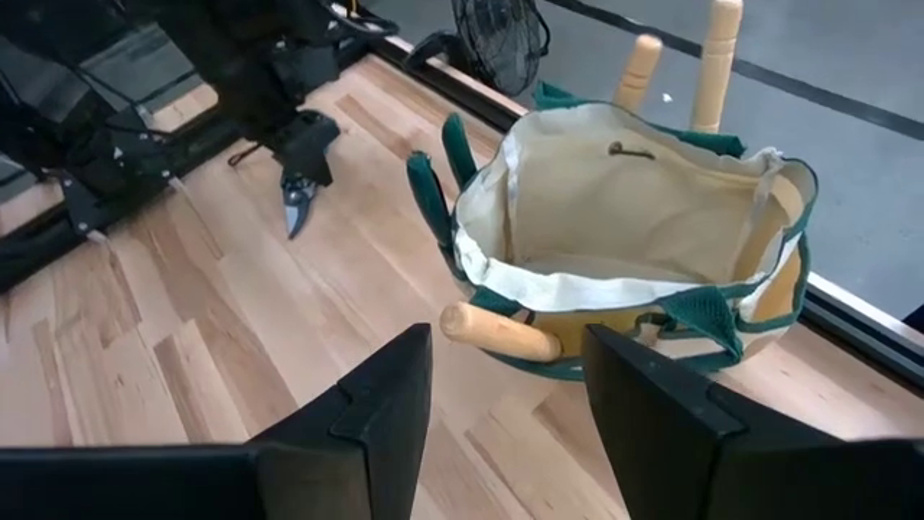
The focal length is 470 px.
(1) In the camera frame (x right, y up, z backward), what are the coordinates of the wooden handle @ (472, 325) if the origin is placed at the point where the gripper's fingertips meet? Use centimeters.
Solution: -1.0, -0.8, -8.0
